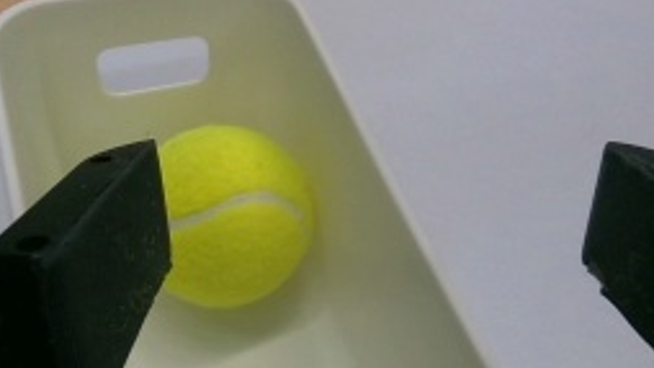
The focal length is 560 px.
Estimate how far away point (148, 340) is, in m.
0.22
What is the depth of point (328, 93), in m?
0.18
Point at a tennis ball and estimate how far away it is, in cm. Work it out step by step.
Location: (238, 196)
Endpoints: (235, 126), (239, 304)
Size in the image = √((239 - 235)² + (304 - 126)²) = 178 px
Real size ≈ 6.2 cm
Depth = focal length · real size / size in the image = 560 · 6.2 / 178 = 19.5 cm
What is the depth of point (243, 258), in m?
0.19
